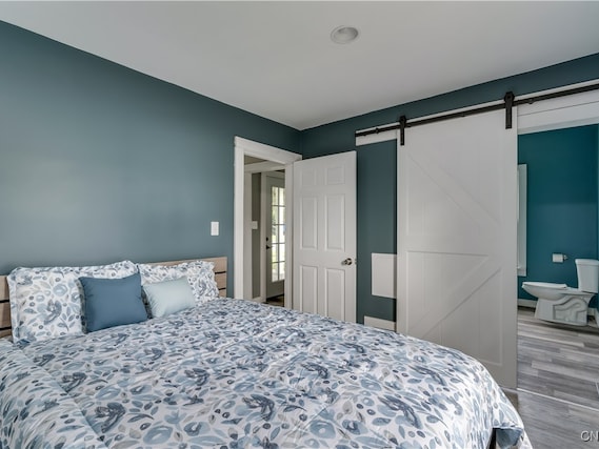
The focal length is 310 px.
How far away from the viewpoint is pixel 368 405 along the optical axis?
105 centimetres

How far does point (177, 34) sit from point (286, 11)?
0.75 meters

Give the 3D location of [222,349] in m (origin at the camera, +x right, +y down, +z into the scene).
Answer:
(-0.38, 0.62, 1.55)

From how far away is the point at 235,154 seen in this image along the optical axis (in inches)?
130

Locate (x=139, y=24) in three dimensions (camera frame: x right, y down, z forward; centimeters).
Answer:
(-100, -125, 192)

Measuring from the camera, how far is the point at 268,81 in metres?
2.73

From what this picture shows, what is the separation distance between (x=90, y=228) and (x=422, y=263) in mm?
2883

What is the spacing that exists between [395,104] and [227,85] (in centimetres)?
171

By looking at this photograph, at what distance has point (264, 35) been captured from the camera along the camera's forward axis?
6.73ft

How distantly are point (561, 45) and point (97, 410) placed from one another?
3.35 meters

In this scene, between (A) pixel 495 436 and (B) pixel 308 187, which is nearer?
(A) pixel 495 436

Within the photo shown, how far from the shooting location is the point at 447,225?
2988 millimetres

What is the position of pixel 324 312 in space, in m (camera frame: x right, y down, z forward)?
(0.29, 1.03, 3.69)

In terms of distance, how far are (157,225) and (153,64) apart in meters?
1.27

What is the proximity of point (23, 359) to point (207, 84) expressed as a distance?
7.77ft

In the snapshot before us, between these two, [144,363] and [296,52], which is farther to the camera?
[296,52]

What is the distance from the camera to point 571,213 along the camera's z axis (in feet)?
15.5

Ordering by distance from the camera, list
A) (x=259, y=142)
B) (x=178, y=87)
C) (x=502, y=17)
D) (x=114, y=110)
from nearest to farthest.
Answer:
1. (x=502, y=17)
2. (x=114, y=110)
3. (x=178, y=87)
4. (x=259, y=142)

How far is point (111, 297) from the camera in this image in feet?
6.16

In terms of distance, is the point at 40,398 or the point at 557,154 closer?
the point at 40,398

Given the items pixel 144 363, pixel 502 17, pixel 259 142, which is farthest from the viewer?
pixel 259 142

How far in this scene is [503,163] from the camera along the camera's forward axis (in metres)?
2.71

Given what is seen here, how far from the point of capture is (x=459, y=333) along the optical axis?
2.94m
